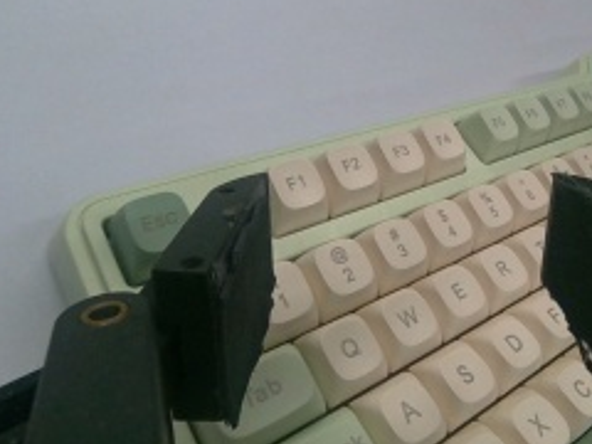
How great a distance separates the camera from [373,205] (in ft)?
0.52

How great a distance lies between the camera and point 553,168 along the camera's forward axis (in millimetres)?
179

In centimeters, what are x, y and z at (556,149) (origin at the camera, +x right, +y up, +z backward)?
(10.1, 2.8, -19.6)

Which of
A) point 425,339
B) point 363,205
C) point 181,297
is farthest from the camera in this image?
point 363,205

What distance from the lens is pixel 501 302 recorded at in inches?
5.84

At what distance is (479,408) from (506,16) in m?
0.28

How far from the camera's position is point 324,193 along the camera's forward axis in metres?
0.15

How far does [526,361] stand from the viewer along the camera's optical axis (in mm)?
135

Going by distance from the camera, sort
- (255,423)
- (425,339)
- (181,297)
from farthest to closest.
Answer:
(425,339) > (255,423) > (181,297)

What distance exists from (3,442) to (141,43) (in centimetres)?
19.1

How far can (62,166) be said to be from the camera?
0.593 ft

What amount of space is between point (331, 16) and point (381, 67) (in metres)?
0.04

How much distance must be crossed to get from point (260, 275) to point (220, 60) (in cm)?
16.3

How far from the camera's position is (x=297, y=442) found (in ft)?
0.37

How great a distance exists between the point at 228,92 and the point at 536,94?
4.96 inches

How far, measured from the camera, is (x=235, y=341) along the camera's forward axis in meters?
0.08

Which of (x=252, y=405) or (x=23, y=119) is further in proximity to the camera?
(x=23, y=119)

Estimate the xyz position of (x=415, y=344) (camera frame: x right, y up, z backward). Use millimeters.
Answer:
(30, -30, -131)

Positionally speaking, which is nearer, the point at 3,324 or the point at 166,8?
the point at 3,324

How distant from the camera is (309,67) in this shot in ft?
0.79

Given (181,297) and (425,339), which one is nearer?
(181,297)

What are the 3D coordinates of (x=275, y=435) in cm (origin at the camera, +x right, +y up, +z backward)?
(-0.4, -4.4, -11.3)

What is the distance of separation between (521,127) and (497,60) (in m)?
0.12
